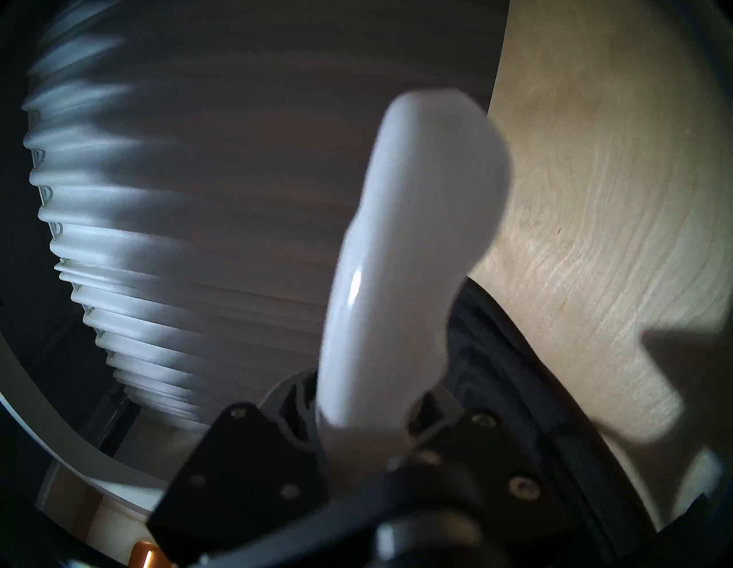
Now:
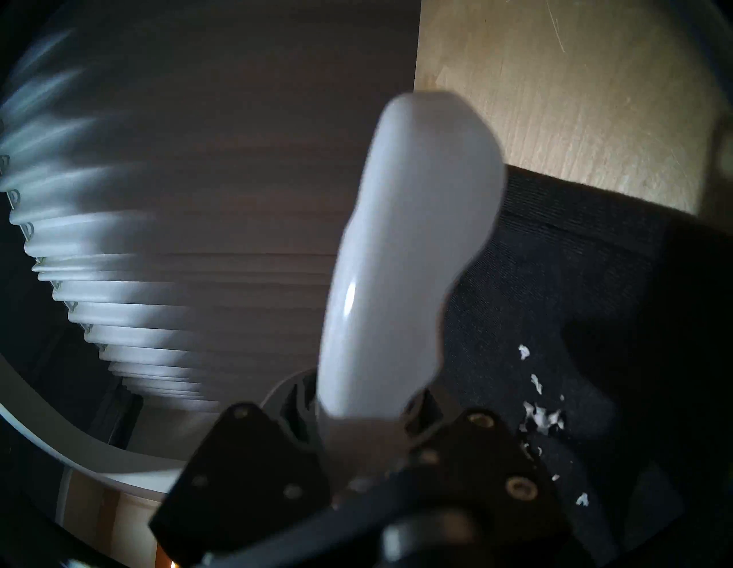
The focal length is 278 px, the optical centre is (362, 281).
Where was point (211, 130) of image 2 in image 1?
[252, 178]
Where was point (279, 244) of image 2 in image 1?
[301, 291]
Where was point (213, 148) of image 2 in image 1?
[252, 194]
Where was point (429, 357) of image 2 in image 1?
moved
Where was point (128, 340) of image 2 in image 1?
[138, 353]
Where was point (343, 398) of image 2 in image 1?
moved
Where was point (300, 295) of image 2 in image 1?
[313, 341]
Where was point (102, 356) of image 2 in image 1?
[109, 362]
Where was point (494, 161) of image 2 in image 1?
moved
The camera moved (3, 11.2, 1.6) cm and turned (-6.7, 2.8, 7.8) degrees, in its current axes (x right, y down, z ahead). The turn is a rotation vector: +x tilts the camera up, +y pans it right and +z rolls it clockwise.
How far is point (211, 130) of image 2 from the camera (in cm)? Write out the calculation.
In image 1: (252, 178)
Lens distortion: too large to triangulate
Depth ~ 96.2 cm
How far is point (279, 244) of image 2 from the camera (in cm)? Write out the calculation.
In image 1: (301, 291)
Lens distortion: small
Corrected for the turn = (301, 291) rotated by (6.7, -2.8, -7.8) degrees = (286, 268)
Parallax in y = 268 - 244 = 24 px
Pixels from centre = 268 - 281 = -13 px
Depth = (focal length * move down - pixels from centre * move ahead) / parallax = (278 * 11.2 - (-13) * 1.6) / 24 = (3113.6 - (-20.8)) / 24 = 3134.4 / 24 = 130.6 cm
